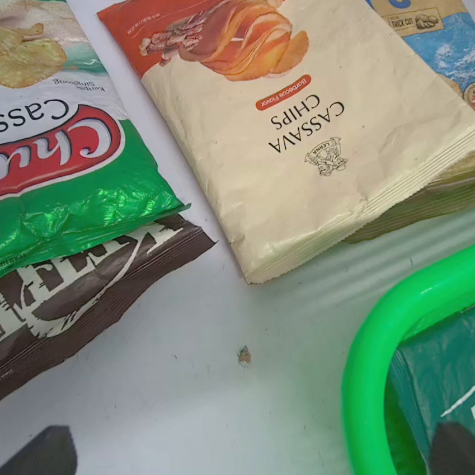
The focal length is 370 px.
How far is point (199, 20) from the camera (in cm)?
34.4
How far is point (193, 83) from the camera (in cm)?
32.1
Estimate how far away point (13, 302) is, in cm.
21.9
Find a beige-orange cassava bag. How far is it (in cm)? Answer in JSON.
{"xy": [316, 122], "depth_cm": 29.3}
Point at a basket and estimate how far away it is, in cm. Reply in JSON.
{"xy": [435, 292], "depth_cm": 17.7}
